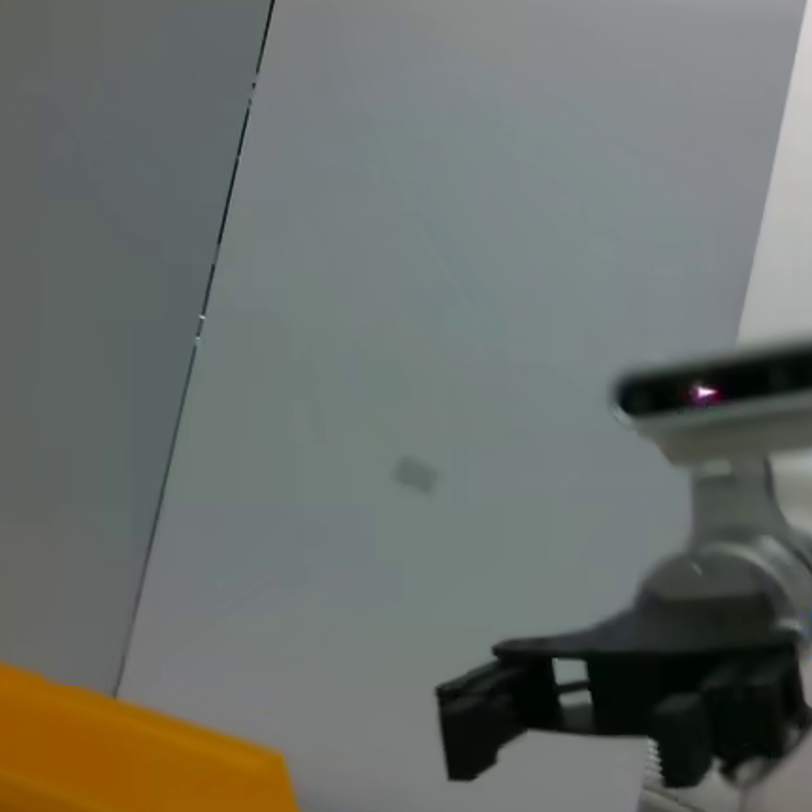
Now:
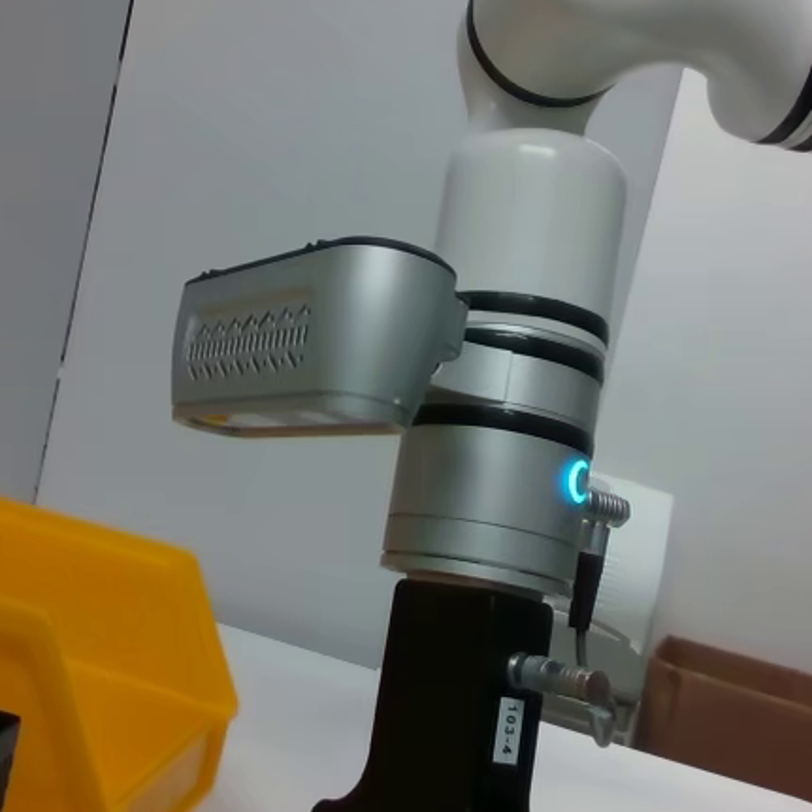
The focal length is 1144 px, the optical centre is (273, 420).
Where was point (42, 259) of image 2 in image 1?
[134, 448]
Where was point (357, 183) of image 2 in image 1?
[432, 377]
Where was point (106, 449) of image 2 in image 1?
[189, 630]
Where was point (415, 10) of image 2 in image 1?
[486, 219]
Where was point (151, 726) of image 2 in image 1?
out of view
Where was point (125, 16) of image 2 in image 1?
[216, 225]
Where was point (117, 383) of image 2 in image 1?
[201, 565]
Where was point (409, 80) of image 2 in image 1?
[482, 282]
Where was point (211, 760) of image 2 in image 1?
out of view
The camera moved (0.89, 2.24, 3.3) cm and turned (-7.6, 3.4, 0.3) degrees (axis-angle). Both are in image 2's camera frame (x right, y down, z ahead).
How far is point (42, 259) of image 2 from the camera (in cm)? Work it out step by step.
Match in image 1: (134, 448)
Lens distortion: small
With the camera's turn undone = (134, 448) rotated by (7.6, -3.4, -0.3) degrees = (63, 296)
Disparity in y = 296 - 259 = 37 px
Pixels from centre = 296 - 420 = -124 px
Depth = (focal length * move down - pixels from centre * move ahead) / disparity = (1144 * 2.24 - (-124) * 3.3) / 37 = (2562.56 - (-409.2)) / 37 = 2971.76 / 37 = 80.3 cm
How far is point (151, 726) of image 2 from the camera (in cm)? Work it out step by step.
Match in image 1: out of view, so can't triangulate
Estimated depth: about 49.1 cm
